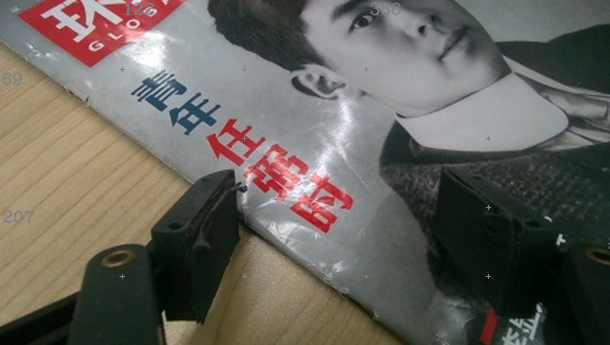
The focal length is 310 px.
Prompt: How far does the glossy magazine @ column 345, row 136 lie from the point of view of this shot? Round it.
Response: 0.12 meters.

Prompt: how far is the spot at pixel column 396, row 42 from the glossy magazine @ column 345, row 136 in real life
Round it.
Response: 0.06 meters.

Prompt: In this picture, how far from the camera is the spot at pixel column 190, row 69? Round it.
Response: 0.13 meters.

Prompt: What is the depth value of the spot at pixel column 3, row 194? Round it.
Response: 0.11 meters.

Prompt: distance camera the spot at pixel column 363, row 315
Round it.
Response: 0.09 meters.

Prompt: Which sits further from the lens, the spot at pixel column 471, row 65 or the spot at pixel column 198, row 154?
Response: The spot at pixel column 471, row 65.

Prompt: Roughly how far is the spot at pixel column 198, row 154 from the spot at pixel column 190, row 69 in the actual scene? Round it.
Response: 0.04 meters.

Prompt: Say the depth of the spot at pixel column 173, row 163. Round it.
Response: 0.11 meters.

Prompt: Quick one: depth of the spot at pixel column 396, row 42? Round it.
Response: 0.14 meters.

